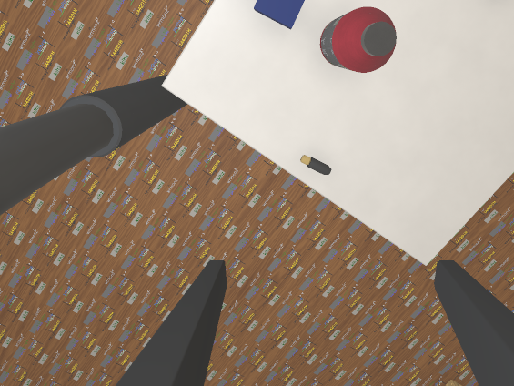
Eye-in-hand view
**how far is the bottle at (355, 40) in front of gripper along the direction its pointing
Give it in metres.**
0.255 m

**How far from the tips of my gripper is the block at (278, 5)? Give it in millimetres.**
405 mm

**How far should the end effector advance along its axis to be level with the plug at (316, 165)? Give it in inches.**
15.5 in

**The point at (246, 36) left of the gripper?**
Yes

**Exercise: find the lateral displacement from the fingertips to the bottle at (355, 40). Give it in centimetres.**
Right by 4.3 cm

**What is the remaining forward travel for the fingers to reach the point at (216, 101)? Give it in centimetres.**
40.4 cm

